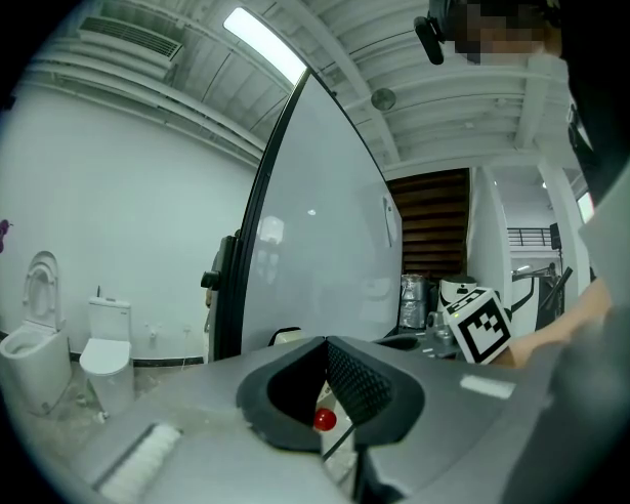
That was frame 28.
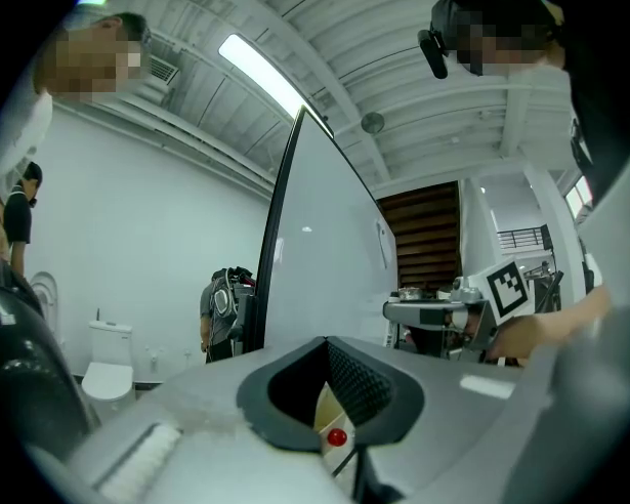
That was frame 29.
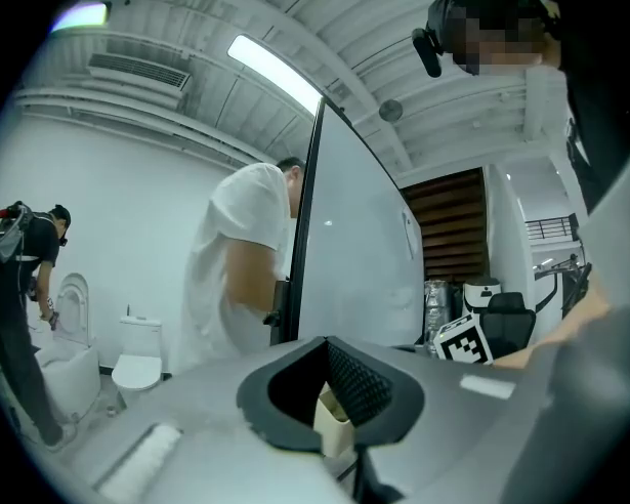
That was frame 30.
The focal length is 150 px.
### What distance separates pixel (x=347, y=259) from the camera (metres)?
0.36 meters

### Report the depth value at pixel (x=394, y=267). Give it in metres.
0.58 meters

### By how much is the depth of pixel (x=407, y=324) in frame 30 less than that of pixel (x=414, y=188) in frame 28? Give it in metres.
1.38 meters

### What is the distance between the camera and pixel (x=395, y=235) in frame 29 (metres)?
2.64 meters

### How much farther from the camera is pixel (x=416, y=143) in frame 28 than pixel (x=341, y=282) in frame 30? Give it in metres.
1.17 meters

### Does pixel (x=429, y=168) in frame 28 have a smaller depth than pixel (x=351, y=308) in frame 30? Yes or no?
no

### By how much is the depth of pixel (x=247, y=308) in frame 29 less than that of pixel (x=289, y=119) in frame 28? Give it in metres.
0.05 meters

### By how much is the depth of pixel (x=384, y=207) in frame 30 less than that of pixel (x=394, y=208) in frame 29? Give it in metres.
1.77 meters

